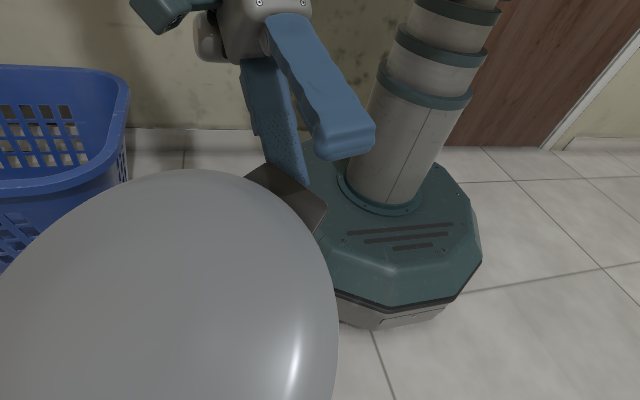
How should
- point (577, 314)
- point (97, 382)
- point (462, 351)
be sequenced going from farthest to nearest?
point (577, 314)
point (462, 351)
point (97, 382)

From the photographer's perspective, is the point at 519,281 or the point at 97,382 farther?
the point at 519,281

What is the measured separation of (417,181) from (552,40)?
887 millimetres

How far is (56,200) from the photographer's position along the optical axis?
18.58 inches

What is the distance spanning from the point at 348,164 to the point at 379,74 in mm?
210

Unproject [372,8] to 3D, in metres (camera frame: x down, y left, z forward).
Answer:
(-0.501, -0.137, 0.779)

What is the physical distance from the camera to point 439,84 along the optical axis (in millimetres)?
441

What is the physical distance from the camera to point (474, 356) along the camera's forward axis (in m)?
0.641

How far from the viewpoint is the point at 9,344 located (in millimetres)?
166

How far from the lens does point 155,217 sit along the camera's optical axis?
7.83 inches

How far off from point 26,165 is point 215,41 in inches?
30.99

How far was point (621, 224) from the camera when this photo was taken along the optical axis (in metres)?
1.094

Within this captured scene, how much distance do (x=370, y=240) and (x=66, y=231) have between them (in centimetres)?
44.1

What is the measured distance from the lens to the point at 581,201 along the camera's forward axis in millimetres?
1155

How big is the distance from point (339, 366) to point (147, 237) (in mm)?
512

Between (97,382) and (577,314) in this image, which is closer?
(97,382)

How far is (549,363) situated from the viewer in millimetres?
661

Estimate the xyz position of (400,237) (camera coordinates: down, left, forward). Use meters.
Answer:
(0.072, -0.154, 0.570)

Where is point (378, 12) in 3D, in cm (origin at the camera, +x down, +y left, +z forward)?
(-49.7, -15.5, 78.9)

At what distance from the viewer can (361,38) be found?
82.7 centimetres

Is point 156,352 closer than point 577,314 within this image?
Yes

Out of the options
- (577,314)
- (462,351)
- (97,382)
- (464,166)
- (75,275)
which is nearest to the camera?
(97,382)

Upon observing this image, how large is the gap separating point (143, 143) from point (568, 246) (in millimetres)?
1358
